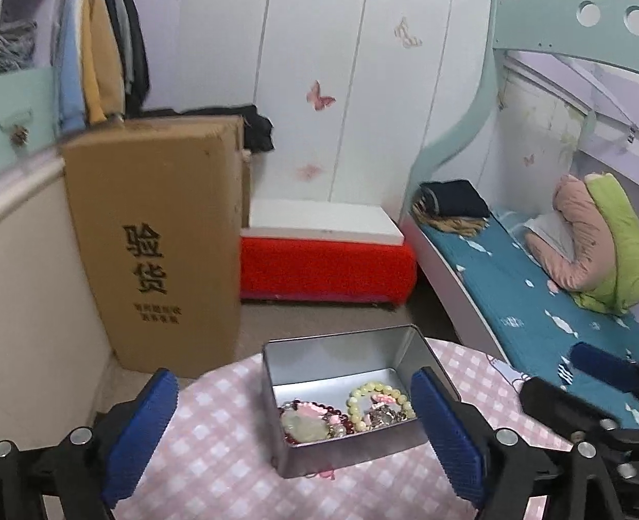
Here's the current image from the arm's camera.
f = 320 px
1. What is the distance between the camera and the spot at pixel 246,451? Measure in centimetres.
approximately 22.5 cm
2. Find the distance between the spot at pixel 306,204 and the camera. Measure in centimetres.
approximately 148.6 cm
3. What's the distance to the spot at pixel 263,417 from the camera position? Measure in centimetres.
approximately 25.7 cm
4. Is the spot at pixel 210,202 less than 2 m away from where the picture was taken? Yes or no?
yes
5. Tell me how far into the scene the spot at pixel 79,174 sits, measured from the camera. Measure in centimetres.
approximately 61.0 cm
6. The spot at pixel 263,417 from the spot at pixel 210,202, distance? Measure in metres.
approximately 0.573 m
